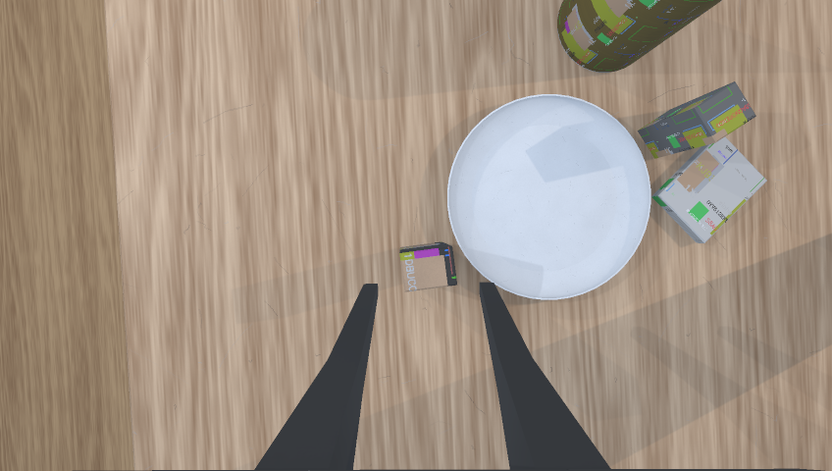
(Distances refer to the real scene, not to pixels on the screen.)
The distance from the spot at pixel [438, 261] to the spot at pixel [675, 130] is 173 millimeters.
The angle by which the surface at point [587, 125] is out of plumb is 67°.
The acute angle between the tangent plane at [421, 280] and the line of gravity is 90°.
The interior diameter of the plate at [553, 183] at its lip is 136 millimeters.
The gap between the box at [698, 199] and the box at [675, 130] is 11 millimeters.
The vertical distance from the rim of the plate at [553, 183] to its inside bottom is 12 millimeters.
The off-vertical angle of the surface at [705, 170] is 90°.
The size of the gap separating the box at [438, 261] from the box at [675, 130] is 158 millimeters.
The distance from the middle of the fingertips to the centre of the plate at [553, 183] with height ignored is 99 millimeters.
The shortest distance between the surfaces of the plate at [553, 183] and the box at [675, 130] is 12 millimeters.
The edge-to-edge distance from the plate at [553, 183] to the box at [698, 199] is 7 millimeters.
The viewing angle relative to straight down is 2°.
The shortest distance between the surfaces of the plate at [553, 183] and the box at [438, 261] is 9 millimeters.
